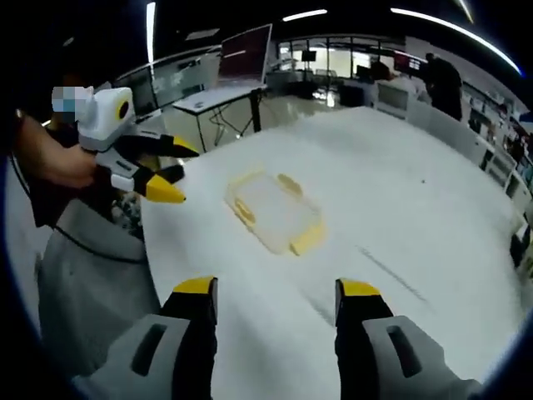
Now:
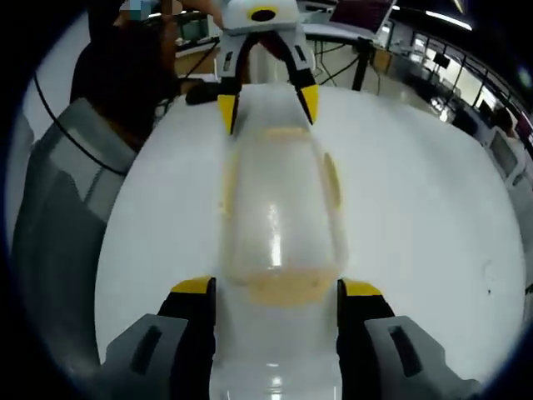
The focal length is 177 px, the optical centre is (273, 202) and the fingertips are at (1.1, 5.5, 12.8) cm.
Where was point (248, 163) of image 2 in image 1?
[243, 197]
